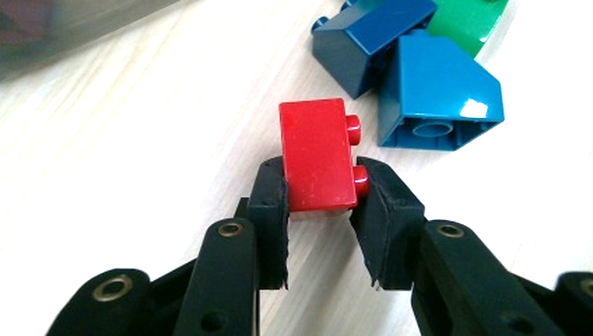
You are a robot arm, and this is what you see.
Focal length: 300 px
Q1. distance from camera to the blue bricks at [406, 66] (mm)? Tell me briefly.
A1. Close to 98 mm.

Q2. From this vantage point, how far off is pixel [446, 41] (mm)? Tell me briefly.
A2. It's about 100 mm away.

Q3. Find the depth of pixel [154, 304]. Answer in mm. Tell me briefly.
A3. 63 mm from the camera.

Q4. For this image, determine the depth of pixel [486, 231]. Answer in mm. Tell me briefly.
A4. The depth is 115 mm.

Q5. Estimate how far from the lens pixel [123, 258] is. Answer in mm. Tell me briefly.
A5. 117 mm or so.

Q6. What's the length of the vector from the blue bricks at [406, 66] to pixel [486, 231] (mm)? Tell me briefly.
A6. Looks like 70 mm.

